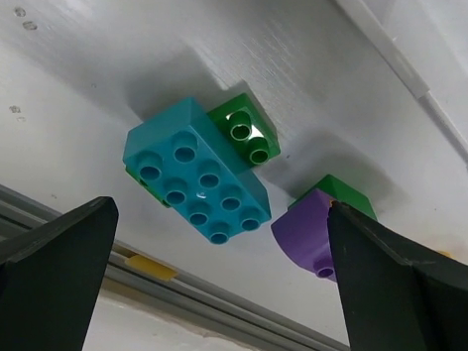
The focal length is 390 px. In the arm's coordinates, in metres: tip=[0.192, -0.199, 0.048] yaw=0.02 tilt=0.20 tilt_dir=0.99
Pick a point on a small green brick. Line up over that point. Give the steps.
Small green brick: pixel (237, 118)
Where the gripper would land: (216, 191)
Gap right in the image ≈ 0.011 m
Gap up in the image ≈ 0.020 m
Image right, in the arm's axes = (cos(yaw), sin(yaw)) = (cos(0.02), sin(0.02)) = (1.000, 0.020)
Image up, in the arm's axes = (-sin(yaw), cos(yaw)) = (-0.020, 1.000)
Move = gap right × image right + gap up × image up = 0.011 × (1.000, 0.020) + 0.020 × (-0.020, 1.000) = (0.011, 0.020) m
Target = tip + move = (0.192, -0.199) + (0.011, 0.020) = (0.203, -0.179) m
Length of the move = √(0.011² + 0.020²) = 0.023 m
Lined up already (within 0.02 m)? 0.023 ≥ 0.02, so no
